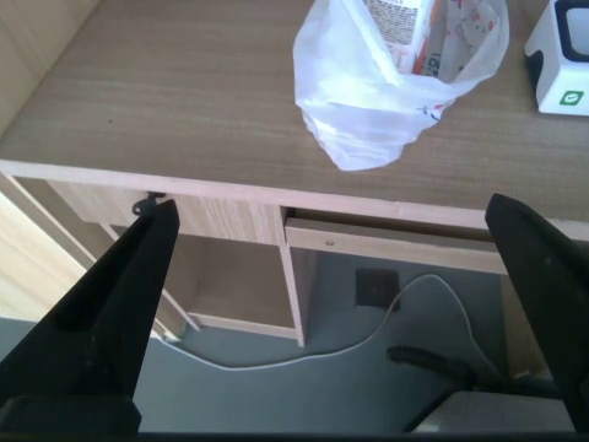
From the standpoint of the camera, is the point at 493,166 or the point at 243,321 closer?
the point at 493,166

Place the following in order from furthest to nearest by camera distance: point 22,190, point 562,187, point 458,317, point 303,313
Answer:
1. point 458,317
2. point 303,313
3. point 22,190
4. point 562,187

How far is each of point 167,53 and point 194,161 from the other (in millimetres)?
199

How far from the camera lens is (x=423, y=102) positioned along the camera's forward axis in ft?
1.151

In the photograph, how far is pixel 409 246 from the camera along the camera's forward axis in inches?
19.30

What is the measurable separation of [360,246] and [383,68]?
0.823 feet

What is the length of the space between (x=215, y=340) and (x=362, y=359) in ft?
1.250

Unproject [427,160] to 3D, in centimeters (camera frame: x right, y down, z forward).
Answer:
(13.6, -6.1, 41.3)

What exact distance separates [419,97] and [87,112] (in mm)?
377

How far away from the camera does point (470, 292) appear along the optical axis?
1.079 metres

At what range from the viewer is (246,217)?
49.0cm

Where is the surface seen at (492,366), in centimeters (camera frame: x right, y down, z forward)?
(48.4, 35.6, 97.4)

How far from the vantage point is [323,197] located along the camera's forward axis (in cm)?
39.8

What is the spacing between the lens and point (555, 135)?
16.67 inches

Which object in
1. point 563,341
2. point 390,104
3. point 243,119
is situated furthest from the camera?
point 243,119

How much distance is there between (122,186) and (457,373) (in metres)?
0.884

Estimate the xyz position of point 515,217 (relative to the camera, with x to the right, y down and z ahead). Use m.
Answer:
(0.063, -0.001, 0.114)

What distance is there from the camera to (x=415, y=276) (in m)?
1.110

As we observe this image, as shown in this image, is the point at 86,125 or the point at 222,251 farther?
the point at 222,251

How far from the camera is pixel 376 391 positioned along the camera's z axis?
3.142 feet

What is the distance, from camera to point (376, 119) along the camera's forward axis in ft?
1.185

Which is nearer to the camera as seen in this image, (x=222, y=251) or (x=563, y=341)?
(x=563, y=341)

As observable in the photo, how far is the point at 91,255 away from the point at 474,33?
64.4 centimetres
